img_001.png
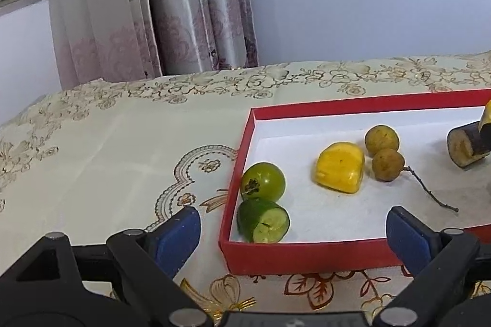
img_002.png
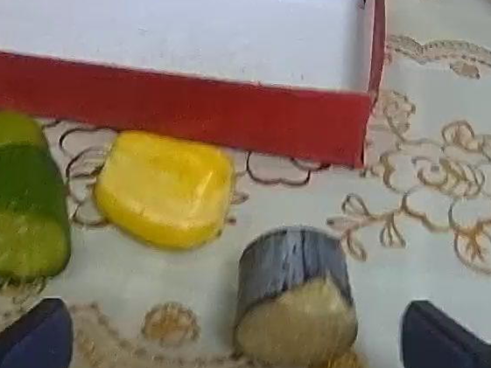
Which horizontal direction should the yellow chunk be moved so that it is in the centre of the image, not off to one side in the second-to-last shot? Left.
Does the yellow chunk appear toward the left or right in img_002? Left.
